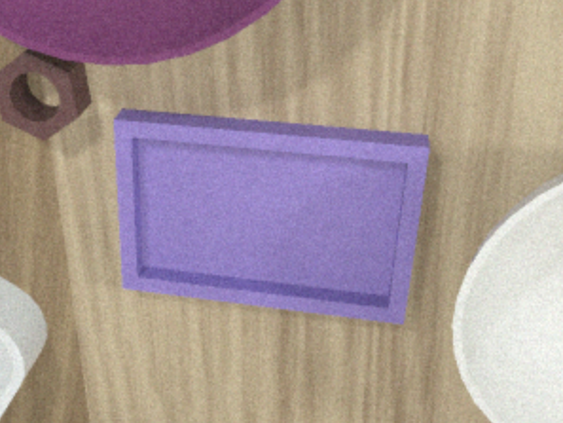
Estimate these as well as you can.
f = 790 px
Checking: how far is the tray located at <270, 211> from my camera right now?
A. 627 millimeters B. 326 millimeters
B
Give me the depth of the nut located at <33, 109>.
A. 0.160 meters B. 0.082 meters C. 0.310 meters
C
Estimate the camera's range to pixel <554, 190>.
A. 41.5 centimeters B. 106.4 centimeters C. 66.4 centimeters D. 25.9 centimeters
D
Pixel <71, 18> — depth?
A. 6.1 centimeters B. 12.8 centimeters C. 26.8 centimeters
C
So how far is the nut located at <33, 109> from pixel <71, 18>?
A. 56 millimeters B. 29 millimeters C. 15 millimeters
A
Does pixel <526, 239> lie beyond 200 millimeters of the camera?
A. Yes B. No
A
